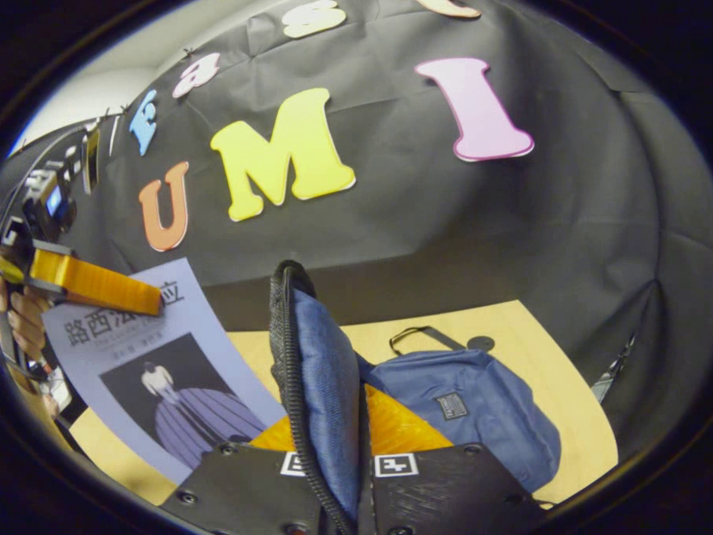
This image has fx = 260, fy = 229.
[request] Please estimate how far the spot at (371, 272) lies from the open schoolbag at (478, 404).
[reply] Around 15.5 inches
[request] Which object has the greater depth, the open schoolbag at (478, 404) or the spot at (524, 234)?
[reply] The spot at (524, 234)
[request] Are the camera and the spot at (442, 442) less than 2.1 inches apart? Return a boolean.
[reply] False
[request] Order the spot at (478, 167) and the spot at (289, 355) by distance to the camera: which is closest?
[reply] The spot at (289, 355)
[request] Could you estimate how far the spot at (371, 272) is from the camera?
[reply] Around 23.1 inches
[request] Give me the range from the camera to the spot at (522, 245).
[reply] Around 19.5 inches
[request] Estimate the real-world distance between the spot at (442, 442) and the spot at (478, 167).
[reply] Around 21.7 inches
